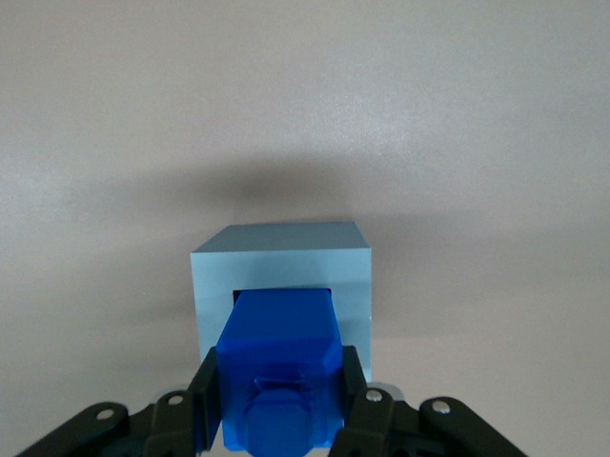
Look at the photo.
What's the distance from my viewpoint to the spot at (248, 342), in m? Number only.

0.135

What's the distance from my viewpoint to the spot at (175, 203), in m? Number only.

0.261

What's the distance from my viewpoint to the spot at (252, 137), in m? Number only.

0.251

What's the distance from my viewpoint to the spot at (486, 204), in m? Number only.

0.257

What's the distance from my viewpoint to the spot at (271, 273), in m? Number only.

0.190

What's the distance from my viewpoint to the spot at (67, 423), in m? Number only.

0.097

